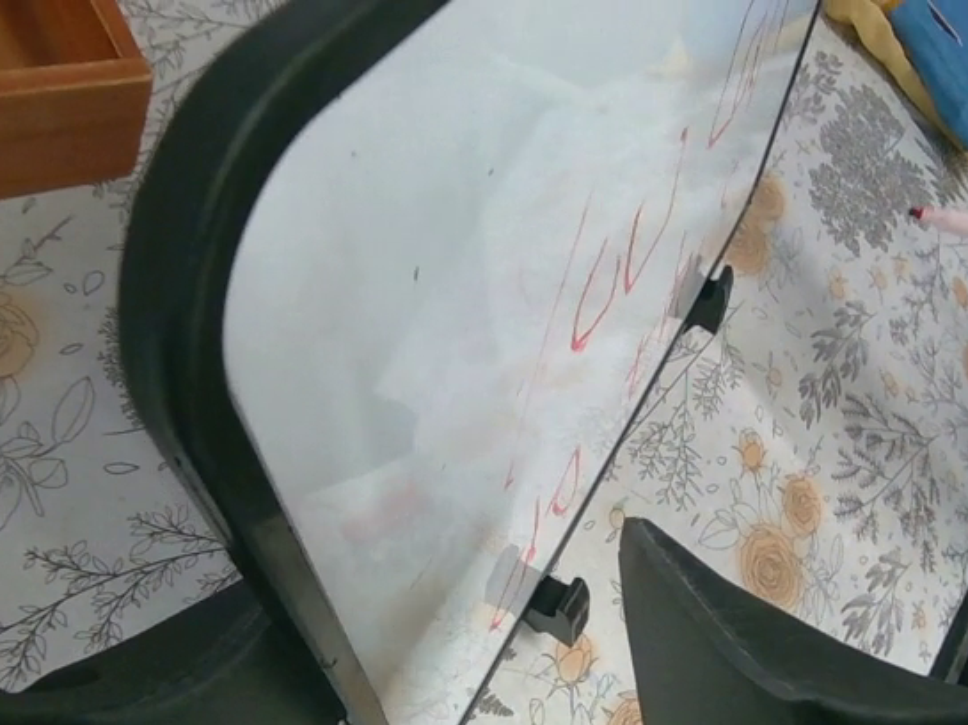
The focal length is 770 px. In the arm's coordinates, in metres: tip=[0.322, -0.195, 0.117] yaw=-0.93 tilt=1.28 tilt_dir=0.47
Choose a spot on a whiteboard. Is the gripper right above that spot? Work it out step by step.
Whiteboard: at (503, 199)
Where the gripper would land: (493, 530)
Offset right in the picture ~ -0.035 m
Offset up in the picture ~ 0.022 m
Picture right, in the arm's axes = (cos(yaw), sin(yaw)) = (cos(-0.93), sin(-0.93)) = (0.598, -0.802)
Picture up, in the arm's axes = (-sin(yaw), cos(yaw)) = (0.802, 0.598)
Move = offset right * picture right + offset up * picture up = -0.035 * (0.598, -0.802) + 0.022 * (0.802, 0.598) = (-0.003, 0.041) m
Goal = tip + move = (0.322, -0.195) + (-0.003, 0.041) = (0.319, -0.154) m
Length of the move = sqrt((-0.003)**2 + 0.041**2) = 0.041 m
Lined up (within 0.02 m)? 0.041 >= 0.02, so no
